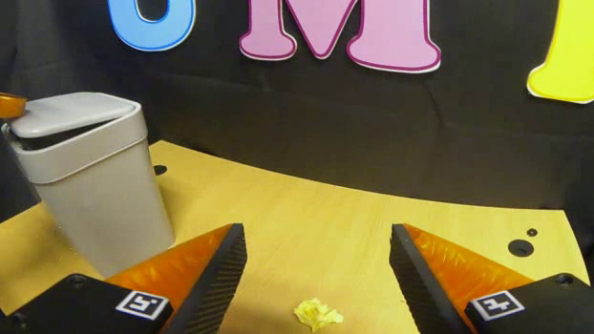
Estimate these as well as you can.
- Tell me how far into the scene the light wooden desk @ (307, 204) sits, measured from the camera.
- Around 66.1 centimeters.
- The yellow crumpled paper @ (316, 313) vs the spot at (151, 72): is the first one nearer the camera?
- Yes.
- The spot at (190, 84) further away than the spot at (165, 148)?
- No.
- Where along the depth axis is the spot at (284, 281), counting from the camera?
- Around 49.7 centimeters.
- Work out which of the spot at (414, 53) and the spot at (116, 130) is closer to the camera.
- The spot at (116, 130).
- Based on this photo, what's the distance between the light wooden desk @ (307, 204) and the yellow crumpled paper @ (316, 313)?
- Around 28.8 centimeters.
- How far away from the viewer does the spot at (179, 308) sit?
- Around 8.7 centimeters.
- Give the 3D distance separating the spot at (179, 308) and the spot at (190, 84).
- Around 66.3 centimeters.
